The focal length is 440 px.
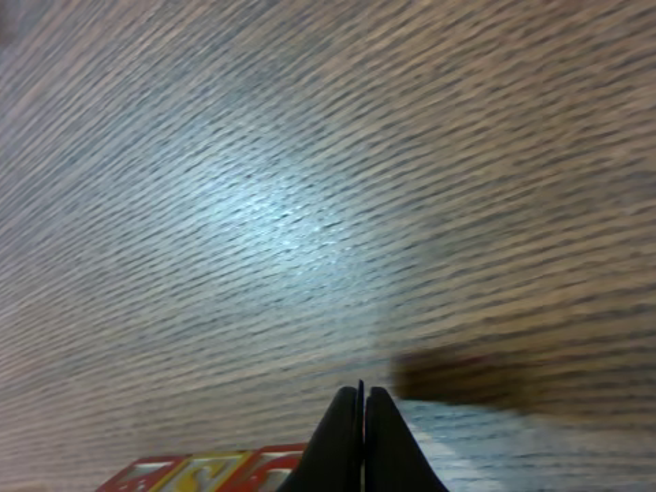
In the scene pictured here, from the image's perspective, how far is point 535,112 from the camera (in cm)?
7.4

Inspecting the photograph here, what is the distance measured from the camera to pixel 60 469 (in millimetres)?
191

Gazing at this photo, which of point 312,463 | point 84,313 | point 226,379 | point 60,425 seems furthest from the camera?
point 60,425

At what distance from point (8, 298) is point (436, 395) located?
0.17m

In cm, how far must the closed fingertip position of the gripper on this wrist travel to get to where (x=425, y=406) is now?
1.5

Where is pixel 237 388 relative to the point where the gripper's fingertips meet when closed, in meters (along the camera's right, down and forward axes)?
(-0.033, 0.006, 0.033)

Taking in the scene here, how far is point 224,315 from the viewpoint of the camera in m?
0.12

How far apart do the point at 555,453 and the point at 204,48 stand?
4.64 inches

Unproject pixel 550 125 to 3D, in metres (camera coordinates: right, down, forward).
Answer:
(0.038, -0.021, 0.073)

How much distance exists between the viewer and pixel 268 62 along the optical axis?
9.9 centimetres

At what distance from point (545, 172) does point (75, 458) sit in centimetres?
20.0

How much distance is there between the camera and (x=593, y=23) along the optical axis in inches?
2.65

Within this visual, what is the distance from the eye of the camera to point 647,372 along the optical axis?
74mm

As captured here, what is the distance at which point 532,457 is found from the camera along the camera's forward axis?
0.290 ft

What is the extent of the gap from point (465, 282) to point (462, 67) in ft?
0.13

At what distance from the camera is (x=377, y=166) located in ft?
0.30

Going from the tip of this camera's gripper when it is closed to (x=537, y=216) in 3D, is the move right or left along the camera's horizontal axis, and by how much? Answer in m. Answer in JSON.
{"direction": "right", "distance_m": 0.031}

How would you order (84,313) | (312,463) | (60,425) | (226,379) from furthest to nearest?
1. (60,425)
2. (84,313)
3. (226,379)
4. (312,463)

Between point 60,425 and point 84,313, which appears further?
point 60,425

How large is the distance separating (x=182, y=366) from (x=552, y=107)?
12.0cm

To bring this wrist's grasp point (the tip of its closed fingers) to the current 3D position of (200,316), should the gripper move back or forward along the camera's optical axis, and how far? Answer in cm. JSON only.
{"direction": "forward", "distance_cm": 3.3}

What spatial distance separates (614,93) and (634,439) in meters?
0.06

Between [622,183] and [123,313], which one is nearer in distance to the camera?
[622,183]

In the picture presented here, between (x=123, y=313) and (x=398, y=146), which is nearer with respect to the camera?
(x=398, y=146)

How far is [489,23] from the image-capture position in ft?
0.24

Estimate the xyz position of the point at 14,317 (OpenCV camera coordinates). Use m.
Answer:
(-0.121, 0.028, 0.181)

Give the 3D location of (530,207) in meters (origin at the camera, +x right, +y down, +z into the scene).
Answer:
(0.037, -0.007, 0.078)
